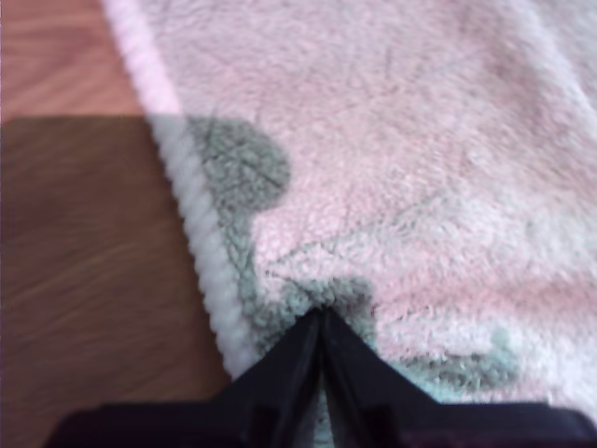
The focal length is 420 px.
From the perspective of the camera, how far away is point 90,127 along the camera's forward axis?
128mm

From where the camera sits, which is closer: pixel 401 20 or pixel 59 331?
pixel 59 331

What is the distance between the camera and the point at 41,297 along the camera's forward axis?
0.118 metres

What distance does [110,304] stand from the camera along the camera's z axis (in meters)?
0.122

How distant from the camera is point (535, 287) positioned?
0.142 metres

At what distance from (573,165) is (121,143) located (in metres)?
0.156

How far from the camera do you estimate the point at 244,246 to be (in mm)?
126

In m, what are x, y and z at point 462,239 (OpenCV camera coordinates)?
(0.052, 0.003, 0.140)

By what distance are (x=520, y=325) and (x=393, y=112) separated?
82 mm

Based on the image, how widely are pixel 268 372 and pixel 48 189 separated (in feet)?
0.279

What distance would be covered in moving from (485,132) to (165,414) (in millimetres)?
140

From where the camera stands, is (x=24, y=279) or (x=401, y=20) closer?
(x=24, y=279)

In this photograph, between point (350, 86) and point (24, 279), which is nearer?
point (24, 279)

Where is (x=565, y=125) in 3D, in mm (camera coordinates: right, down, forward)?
(97, -39, 158)

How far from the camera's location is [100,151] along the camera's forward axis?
5.03 inches

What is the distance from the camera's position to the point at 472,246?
0.461 ft

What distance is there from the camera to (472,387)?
0.432ft

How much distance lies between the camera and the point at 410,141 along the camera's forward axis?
144 millimetres

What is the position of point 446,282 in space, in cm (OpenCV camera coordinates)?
(4.6, 1.7, 13.6)

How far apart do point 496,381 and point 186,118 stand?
127mm

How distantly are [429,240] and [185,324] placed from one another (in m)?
0.081
